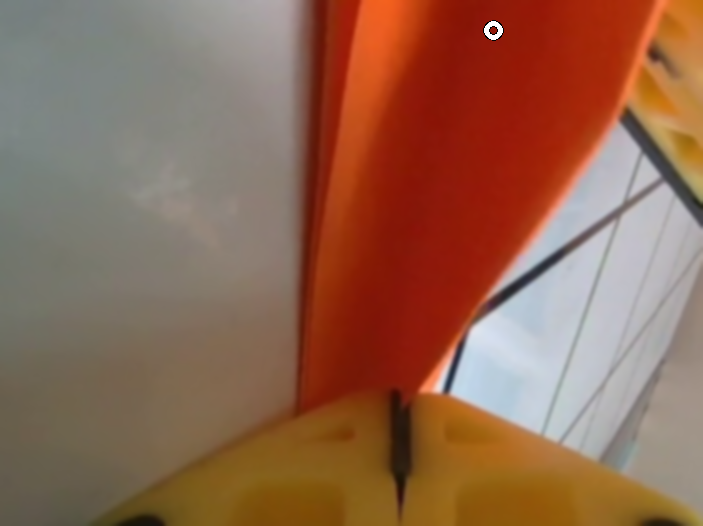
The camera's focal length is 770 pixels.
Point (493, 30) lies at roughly 7.8 cm from the camera.
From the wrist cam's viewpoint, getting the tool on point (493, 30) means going up.
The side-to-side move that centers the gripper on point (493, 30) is 0.9 cm to the right.
